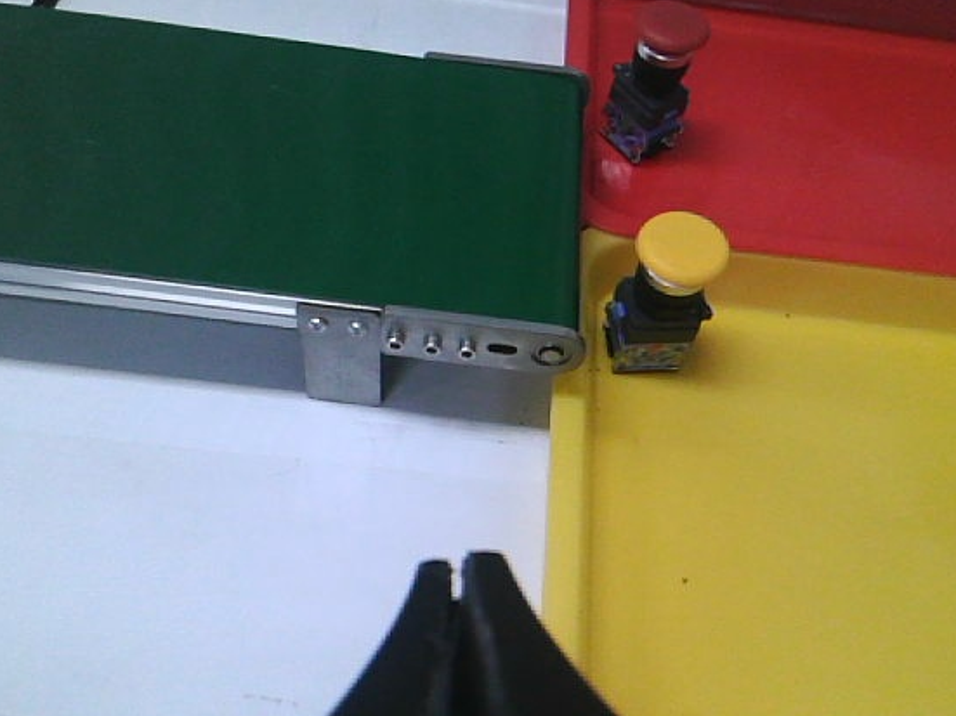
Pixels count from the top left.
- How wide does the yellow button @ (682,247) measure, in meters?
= 0.036
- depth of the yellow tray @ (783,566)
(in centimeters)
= 35.7
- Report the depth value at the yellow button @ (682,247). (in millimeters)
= 348
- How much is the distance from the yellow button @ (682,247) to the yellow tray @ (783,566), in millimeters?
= 139
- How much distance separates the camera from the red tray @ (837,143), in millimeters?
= 500
